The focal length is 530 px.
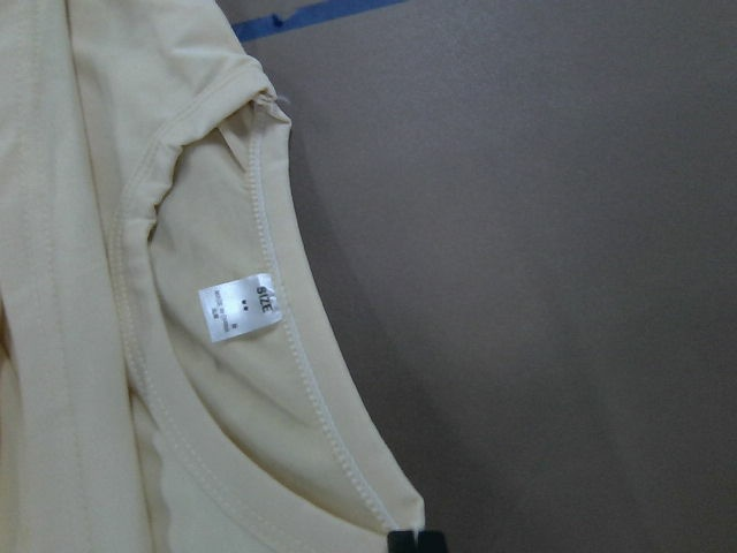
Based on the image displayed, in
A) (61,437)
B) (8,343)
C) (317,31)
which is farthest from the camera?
(317,31)

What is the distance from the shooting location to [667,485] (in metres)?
0.19

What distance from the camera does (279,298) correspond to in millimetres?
189

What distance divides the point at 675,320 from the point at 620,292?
0.073ft

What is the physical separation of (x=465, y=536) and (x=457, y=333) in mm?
72

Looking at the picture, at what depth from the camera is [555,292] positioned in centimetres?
20.6

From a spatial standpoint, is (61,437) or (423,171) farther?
(423,171)

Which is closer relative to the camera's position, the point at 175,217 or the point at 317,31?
the point at 175,217

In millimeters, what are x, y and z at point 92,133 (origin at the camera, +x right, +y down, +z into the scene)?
(-118, -60, 226)

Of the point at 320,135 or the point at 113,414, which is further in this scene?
the point at 320,135

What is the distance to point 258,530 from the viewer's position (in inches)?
6.69

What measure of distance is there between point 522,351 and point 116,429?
14.8 cm

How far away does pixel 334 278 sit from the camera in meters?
0.21

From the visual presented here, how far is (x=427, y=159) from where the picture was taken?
0.722 ft

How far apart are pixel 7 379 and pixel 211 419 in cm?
8.6

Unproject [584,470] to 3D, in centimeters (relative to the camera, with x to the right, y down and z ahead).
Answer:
(7.7, 7.0, 19.1)

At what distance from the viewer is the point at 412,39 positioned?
0.760 feet

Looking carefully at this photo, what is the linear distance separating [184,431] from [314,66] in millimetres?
158

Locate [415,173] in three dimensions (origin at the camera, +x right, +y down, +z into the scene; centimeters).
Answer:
(1.9, -4.2, 21.9)

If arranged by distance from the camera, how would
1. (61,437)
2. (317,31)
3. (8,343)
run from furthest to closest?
(317,31)
(8,343)
(61,437)

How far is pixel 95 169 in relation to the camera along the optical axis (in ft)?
0.73

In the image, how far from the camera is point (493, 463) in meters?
0.19

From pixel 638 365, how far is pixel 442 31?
0.16 m
